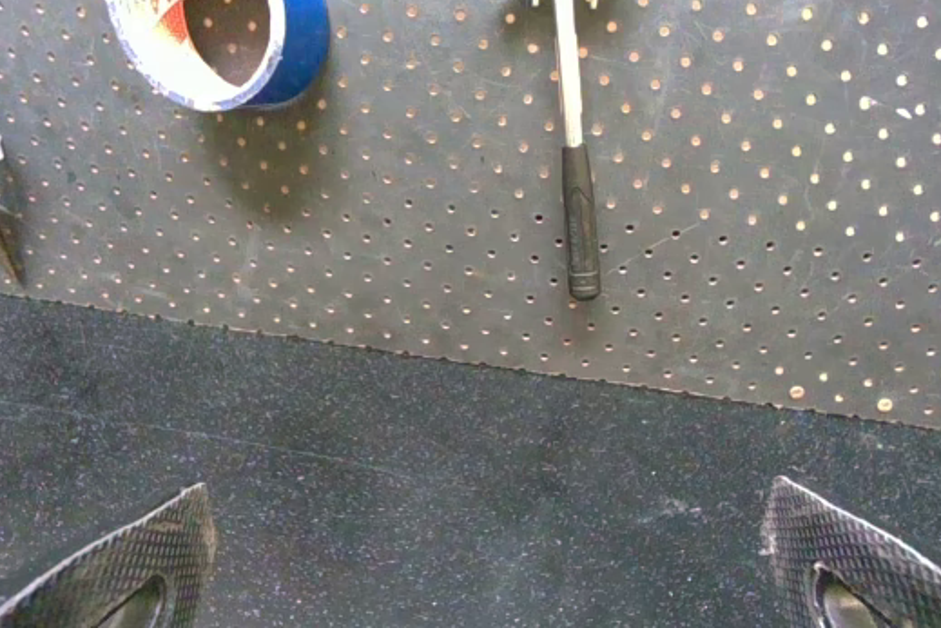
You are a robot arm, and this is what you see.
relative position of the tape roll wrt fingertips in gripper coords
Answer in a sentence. Go 155 millimetres to the left, 38 millimetres up and 279 millimetres forward.
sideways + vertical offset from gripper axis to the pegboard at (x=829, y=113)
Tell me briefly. It's 162 millimetres to the right and 20 millimetres up.
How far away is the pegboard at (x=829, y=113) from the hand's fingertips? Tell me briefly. The gap is 282 millimetres.
